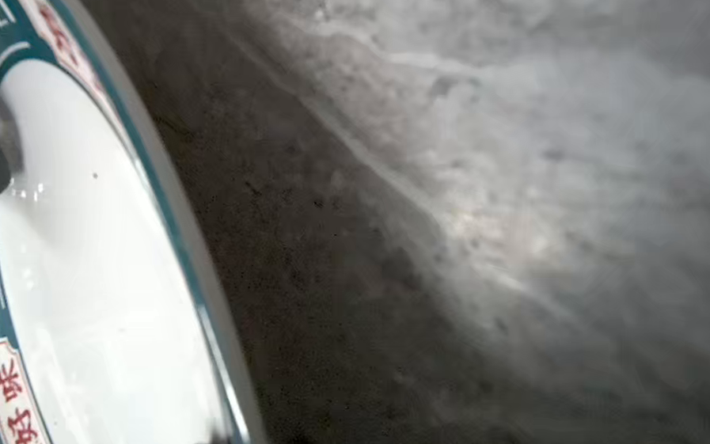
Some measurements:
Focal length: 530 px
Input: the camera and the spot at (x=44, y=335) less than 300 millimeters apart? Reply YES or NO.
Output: YES
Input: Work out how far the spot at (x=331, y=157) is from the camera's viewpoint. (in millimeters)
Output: Approximately 75 millimeters
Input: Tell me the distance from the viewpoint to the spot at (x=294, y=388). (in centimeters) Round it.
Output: Approximately 9 centimeters
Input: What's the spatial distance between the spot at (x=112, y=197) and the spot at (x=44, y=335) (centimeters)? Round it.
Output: Approximately 8 centimeters
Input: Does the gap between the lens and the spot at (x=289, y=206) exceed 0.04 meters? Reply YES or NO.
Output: YES
